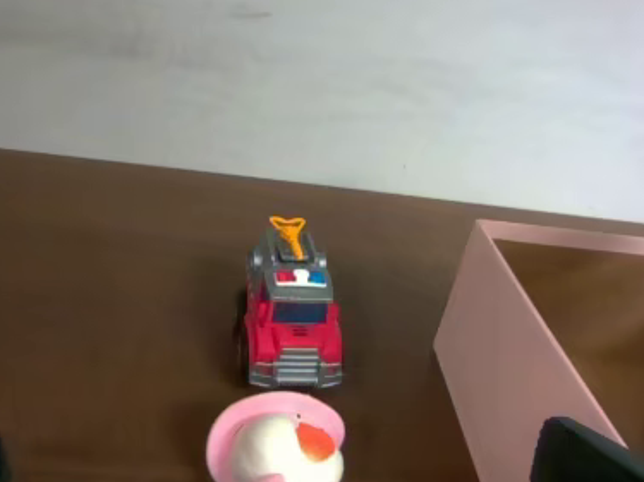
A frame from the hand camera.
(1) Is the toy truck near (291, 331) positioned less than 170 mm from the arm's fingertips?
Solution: No
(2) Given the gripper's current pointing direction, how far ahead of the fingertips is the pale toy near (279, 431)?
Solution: 120 mm
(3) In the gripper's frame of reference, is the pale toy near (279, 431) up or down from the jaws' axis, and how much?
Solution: Down: 111 mm
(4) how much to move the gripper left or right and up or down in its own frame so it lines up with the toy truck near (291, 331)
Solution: Right: 10 mm, down: 108 mm
